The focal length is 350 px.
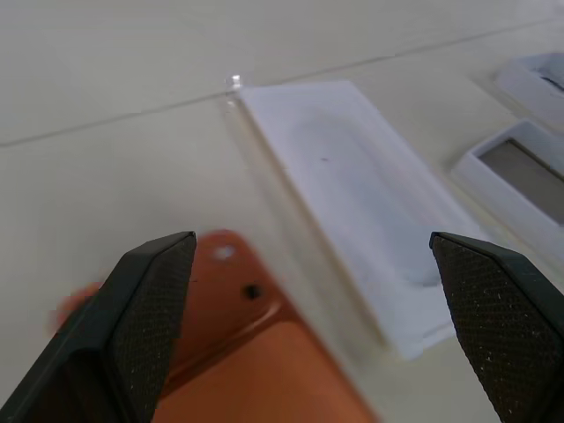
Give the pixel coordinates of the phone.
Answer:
[263, 369]

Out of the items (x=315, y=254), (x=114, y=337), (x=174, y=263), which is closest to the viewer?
(x=114, y=337)

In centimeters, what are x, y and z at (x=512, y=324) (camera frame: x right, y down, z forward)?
(4.5, 2.2, 6.7)

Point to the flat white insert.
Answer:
(352,193)

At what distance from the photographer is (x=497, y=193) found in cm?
22.3

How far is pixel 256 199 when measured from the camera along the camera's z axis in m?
0.185

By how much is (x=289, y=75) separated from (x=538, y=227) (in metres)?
0.192

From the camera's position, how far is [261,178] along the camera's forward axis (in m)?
0.194

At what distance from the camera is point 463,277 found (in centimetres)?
8.5

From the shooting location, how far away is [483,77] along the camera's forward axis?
32.9cm

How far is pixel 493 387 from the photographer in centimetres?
7.3

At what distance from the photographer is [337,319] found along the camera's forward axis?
6.17 inches

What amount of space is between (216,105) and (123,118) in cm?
5.5

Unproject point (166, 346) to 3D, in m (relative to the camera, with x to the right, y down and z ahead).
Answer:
(-0.027, 0.031, 0.081)

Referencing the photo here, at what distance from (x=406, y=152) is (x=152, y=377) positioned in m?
0.202

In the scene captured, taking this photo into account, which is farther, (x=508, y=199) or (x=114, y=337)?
(x=508, y=199)

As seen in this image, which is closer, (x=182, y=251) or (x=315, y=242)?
(x=182, y=251)

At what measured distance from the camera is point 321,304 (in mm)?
160

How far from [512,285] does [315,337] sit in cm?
8.5
